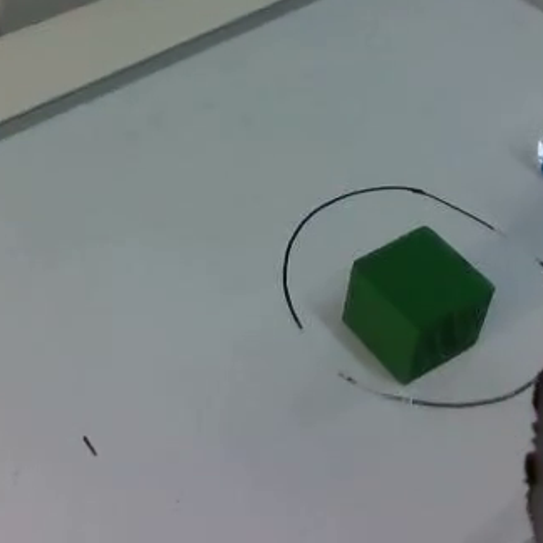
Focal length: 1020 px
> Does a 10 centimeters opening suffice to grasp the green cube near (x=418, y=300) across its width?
Yes.
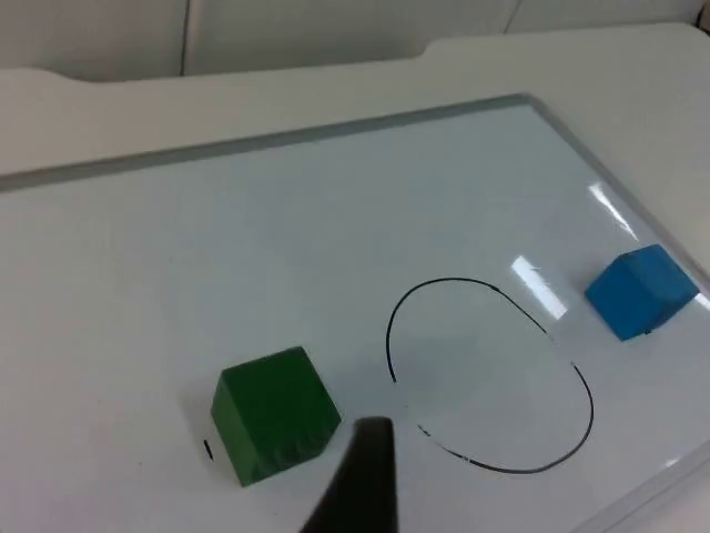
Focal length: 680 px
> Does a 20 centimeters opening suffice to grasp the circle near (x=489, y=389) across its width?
Yes.
